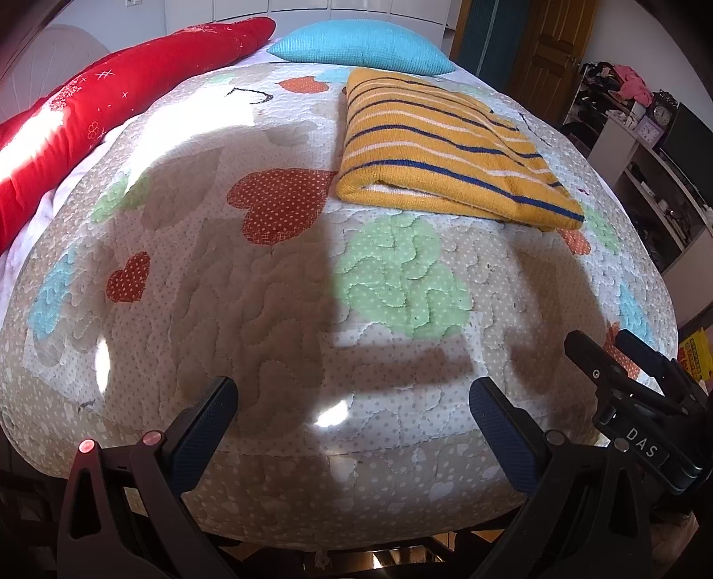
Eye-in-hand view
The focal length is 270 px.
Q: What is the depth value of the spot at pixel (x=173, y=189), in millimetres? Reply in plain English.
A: From the viewpoint of this photo, the spot at pixel (x=173, y=189) is 202 mm away.
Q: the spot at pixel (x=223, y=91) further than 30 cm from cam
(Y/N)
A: Y.
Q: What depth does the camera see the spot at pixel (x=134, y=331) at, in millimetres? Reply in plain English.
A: The camera is separated from the spot at pixel (x=134, y=331) by 125 mm.
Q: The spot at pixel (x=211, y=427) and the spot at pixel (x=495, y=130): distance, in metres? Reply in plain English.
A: Measured in 3D, the distance from the spot at pixel (x=211, y=427) to the spot at pixel (x=495, y=130) is 0.320 m.
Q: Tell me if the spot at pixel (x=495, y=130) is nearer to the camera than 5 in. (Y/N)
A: N.
